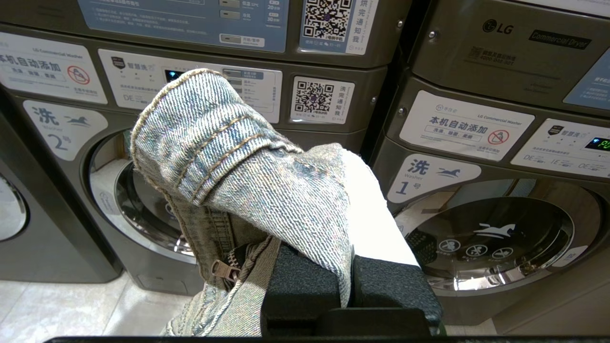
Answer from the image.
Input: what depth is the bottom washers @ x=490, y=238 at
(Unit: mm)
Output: 791
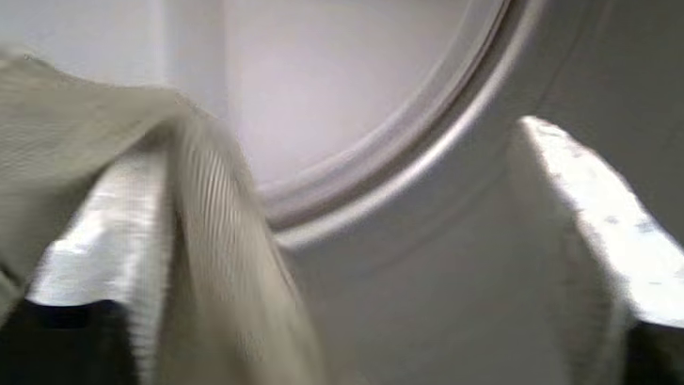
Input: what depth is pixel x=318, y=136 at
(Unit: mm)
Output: 588
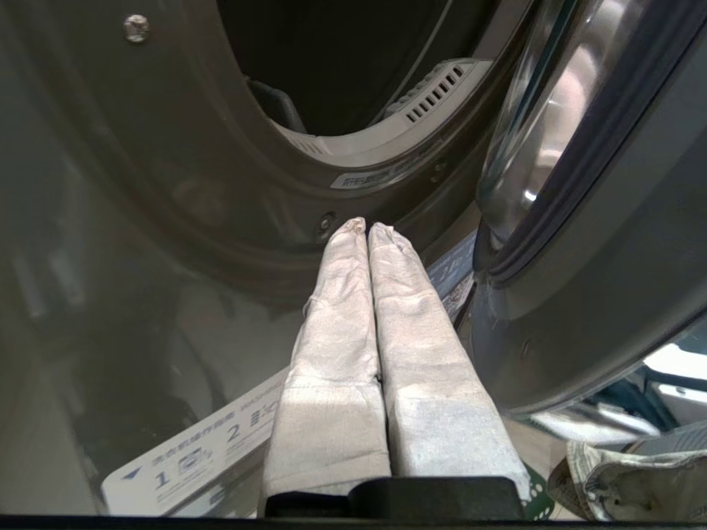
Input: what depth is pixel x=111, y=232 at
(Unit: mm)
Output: 216
